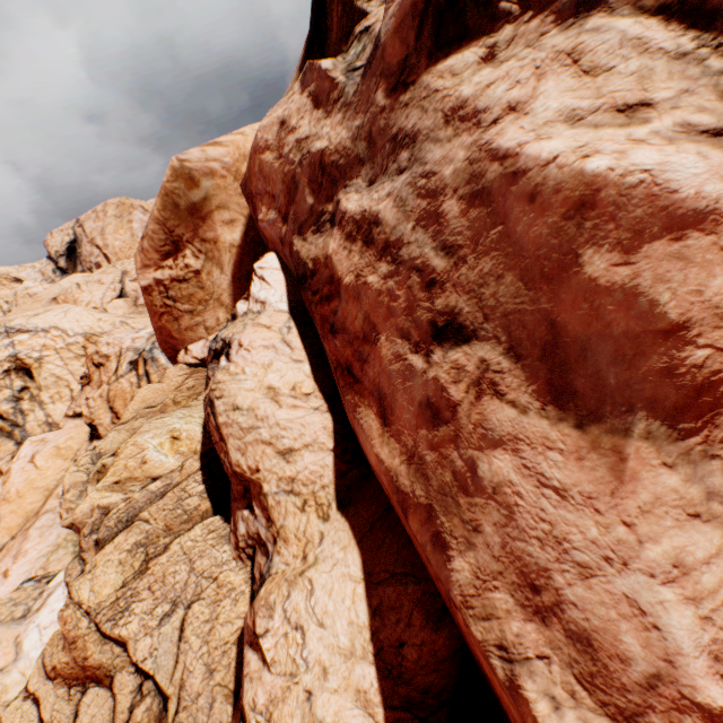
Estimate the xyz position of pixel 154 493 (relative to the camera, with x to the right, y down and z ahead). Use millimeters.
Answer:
(-2410, 1530, 4203)

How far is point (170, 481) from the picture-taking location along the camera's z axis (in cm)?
427

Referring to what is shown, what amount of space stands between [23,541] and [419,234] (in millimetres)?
27293

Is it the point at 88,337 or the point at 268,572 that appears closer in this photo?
the point at 268,572

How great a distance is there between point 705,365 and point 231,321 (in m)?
3.89

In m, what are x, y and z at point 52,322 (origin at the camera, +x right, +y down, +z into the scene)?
(-29.25, -3.69, 34.22)

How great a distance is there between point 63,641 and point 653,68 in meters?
6.66

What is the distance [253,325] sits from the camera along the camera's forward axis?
3561 millimetres

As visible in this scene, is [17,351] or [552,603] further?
[17,351]

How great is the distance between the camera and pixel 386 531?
273 centimetres

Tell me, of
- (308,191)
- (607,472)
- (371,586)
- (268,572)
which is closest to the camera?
(607,472)

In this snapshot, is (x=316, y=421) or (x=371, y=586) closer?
(x=371, y=586)

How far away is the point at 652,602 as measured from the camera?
3.98 feet

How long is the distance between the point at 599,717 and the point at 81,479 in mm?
5909

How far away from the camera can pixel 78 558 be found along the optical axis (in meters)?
4.31

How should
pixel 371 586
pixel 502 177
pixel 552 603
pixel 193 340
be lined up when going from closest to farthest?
pixel 552 603 < pixel 502 177 < pixel 371 586 < pixel 193 340

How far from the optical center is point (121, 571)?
385 centimetres

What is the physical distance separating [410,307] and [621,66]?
1.43 m

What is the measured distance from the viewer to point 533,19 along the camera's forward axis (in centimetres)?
202

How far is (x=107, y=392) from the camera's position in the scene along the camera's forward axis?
72.4 ft

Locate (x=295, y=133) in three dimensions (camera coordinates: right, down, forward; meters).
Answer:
(-0.69, -2.36, 3.75)

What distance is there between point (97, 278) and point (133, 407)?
188ft

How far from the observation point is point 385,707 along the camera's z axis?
2336 mm
